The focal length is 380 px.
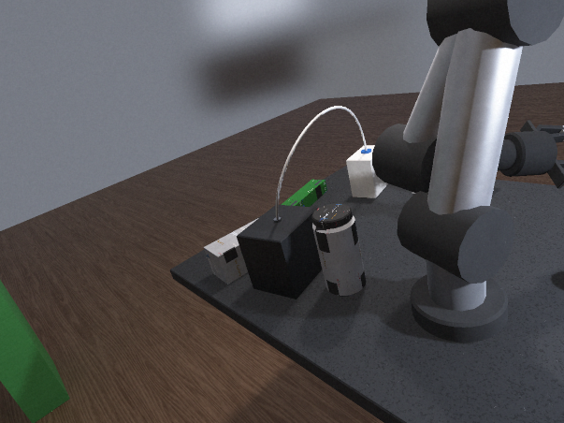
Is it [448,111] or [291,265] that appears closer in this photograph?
[448,111]

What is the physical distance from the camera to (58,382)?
1577 mm

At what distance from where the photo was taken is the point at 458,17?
433mm

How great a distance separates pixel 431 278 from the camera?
1.788 feet

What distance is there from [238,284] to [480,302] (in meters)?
0.452

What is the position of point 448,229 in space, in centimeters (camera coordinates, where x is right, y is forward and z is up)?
(20.8, 47.4, -2.3)

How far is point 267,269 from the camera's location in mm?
705

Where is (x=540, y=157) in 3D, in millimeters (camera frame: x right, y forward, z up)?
(390, 573, 81)

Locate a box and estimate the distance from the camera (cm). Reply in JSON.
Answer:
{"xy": [308, 194], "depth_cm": 104.0}

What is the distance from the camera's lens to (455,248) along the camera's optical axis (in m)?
0.461

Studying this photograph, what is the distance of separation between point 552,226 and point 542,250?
0.279 feet

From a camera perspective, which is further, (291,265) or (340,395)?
(340,395)

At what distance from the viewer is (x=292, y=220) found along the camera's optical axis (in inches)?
28.02

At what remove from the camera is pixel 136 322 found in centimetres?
200.5

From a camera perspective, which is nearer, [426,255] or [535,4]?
[535,4]

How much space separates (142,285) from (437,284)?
211.7 cm

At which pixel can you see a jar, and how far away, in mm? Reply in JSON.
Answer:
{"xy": [339, 249], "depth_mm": 629}

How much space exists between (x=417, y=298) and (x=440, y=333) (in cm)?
6.0

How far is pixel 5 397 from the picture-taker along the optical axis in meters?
1.729
